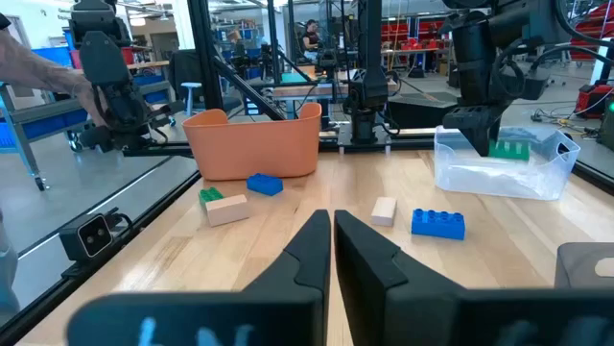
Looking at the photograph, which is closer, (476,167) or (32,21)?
(476,167)

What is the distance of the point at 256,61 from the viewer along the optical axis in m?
2.158

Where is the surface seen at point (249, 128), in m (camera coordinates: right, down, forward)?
(-0.098, -0.076, 0.559)

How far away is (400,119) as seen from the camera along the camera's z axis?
8.543ft

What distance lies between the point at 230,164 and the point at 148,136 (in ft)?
1.211

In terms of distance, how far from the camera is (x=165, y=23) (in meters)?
4.600

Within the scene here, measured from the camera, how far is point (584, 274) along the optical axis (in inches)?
9.71

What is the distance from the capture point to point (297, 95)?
1904mm

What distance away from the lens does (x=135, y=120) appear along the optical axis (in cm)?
77.6

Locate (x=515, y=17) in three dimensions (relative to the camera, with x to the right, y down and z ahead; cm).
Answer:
(26.6, -19.2, 38.6)

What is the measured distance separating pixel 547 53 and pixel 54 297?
0.644 meters

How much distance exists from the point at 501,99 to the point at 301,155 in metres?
0.333

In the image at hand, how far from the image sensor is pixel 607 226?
395 mm

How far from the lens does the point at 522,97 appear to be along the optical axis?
1.428 ft

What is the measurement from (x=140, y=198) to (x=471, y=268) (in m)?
2.534

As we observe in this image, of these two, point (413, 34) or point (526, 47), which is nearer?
point (526, 47)

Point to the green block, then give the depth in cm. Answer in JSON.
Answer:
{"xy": [507, 149], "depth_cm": 44.8}

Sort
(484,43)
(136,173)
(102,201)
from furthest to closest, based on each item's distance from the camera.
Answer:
(136,173), (102,201), (484,43)
